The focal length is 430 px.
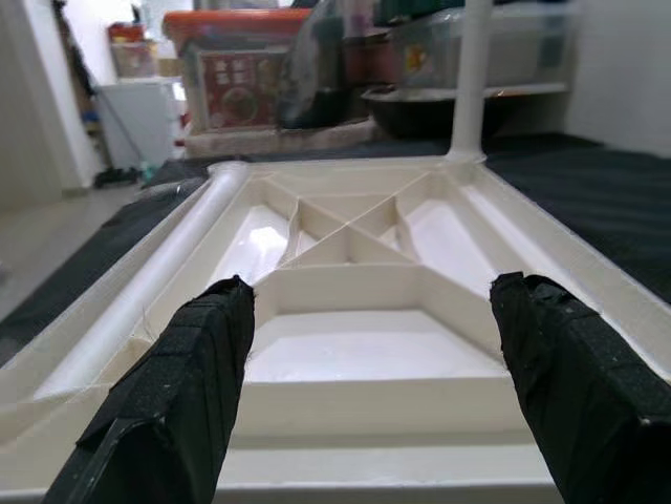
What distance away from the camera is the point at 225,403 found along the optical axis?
8.3 cm

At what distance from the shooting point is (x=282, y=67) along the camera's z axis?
108.1cm

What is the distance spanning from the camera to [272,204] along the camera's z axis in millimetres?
477

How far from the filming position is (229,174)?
506 millimetres

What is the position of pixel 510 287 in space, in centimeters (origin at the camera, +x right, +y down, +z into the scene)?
(3.9, 0.9, 9.5)

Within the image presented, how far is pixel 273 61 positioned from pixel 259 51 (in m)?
0.04

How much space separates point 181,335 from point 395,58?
1046 mm

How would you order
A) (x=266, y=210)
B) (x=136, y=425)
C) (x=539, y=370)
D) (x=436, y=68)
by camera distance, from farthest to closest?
(x=436, y=68) → (x=266, y=210) → (x=539, y=370) → (x=136, y=425)

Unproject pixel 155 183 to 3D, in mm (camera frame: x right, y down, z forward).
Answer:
(-293, -104, 683)

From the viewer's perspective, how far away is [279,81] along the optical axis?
3.584ft

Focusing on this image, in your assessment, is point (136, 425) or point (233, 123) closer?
point (136, 425)

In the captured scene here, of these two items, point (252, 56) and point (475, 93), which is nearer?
point (475, 93)

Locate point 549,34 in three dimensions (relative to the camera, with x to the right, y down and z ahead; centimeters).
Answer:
(42.3, -42.6, 84.7)

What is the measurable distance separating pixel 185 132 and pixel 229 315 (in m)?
1.15

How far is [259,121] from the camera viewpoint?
44.32 inches

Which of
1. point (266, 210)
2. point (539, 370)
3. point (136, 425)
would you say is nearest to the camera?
point (136, 425)

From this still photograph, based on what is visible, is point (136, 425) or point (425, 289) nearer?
point (136, 425)

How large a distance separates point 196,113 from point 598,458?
3.934ft

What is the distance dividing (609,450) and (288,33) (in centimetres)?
115.3

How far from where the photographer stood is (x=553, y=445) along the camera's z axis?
0.248ft

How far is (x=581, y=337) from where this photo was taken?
7.2 cm

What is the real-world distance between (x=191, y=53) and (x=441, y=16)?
611 millimetres

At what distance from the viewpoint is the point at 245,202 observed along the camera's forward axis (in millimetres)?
474
